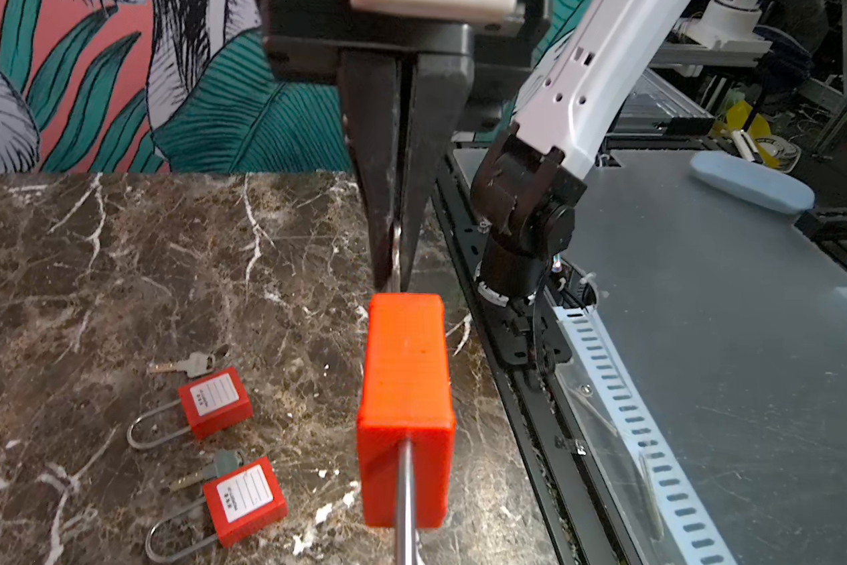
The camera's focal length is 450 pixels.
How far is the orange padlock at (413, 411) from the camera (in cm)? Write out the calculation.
Physical size: about 1.9 cm
Edges: (358, 411), (453, 411)
Size in the image = 453 - 358 = 95 px
Depth = focal length * physical size / size in the image = 450 * 1.9 / 95 = 9.0 cm
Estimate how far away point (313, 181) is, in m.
0.592
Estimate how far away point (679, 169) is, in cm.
70.2
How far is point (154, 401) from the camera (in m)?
0.364
